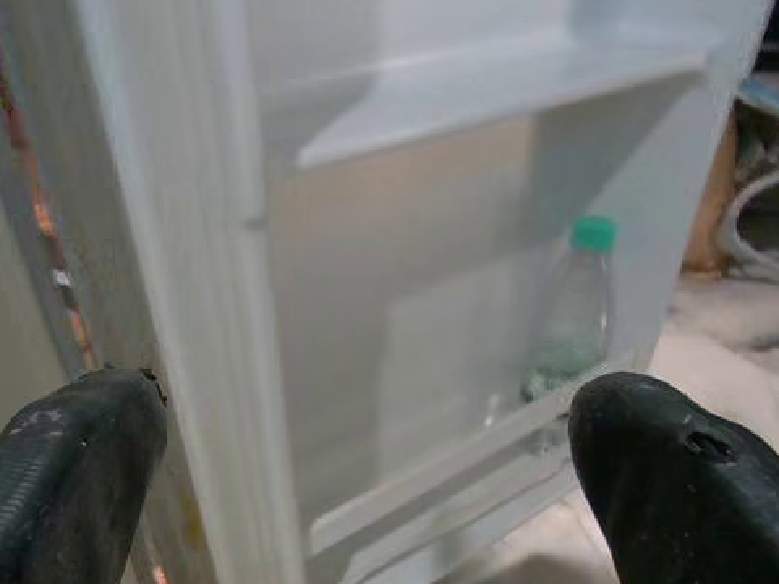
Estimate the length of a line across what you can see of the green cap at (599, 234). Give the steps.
True span ≈ 3.1 cm
Endpoints: (574, 229), (614, 237)
Apparent span = √((614 − 574)² + (237 − 229)²) = 41 px
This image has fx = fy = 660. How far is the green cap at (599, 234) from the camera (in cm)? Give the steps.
Depth = focal length × true span ÷ apparent span = 660 × 3.1 ÷ 41 = 49.9 cm
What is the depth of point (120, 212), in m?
0.309
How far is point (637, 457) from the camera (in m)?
0.084
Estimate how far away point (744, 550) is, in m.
0.064
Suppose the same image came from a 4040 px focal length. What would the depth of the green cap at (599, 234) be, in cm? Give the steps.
Depth = focal length × true span ÷ apparent span = 4040 × 3.1 ÷ 41 = 305.5 cm
